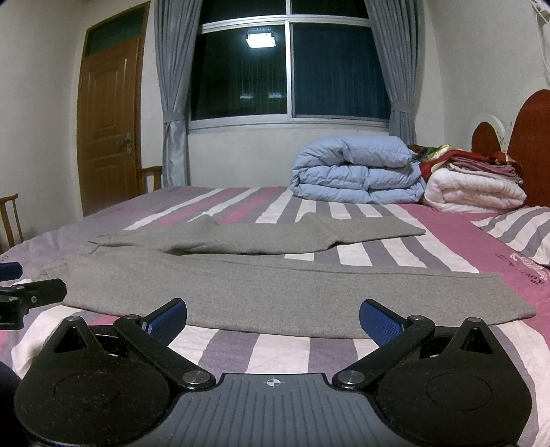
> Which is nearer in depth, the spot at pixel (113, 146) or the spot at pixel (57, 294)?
the spot at pixel (57, 294)
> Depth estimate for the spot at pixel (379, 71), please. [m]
approximately 1.72 metres
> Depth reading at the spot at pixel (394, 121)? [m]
approximately 1.70 metres
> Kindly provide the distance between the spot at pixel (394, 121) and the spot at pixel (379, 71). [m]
approximately 0.47 metres
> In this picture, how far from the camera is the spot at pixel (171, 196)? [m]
approximately 1.24 metres
